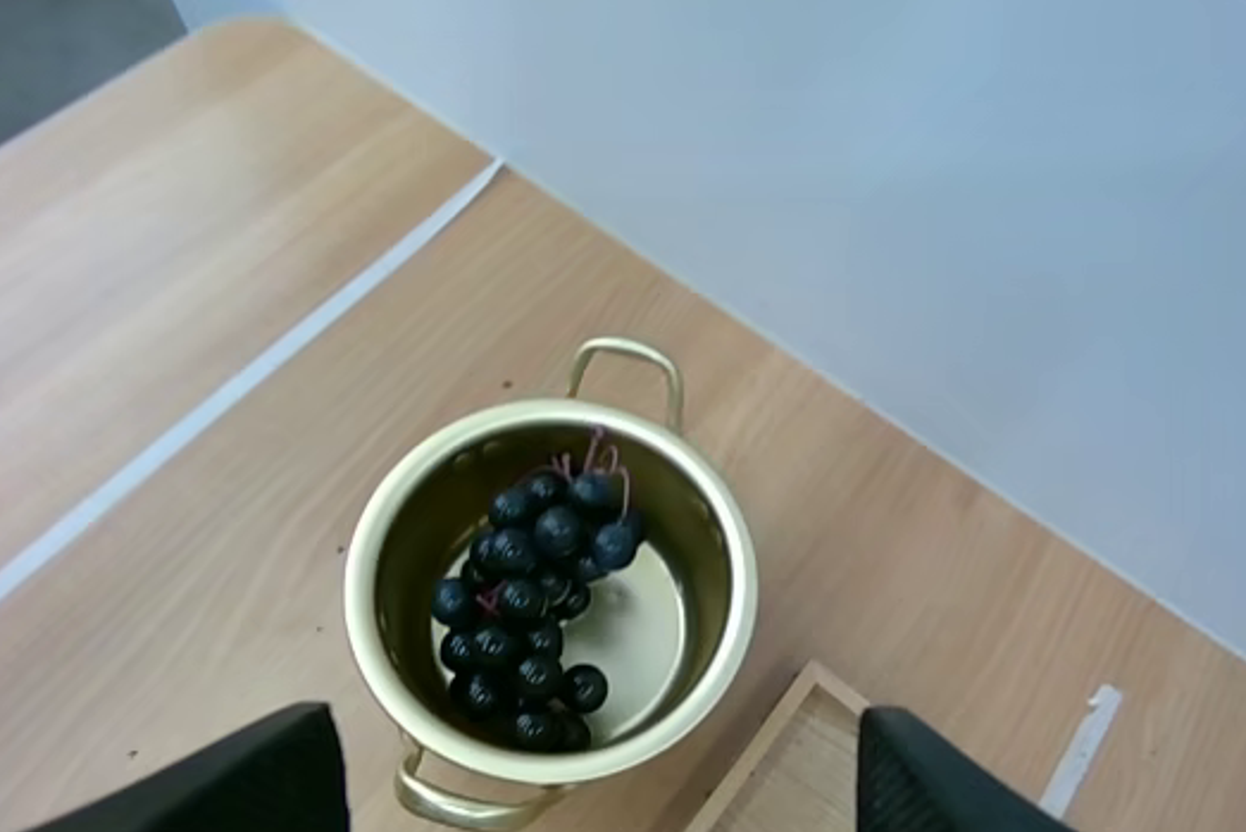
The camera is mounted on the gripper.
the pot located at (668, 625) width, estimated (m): 0.162
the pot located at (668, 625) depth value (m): 0.432
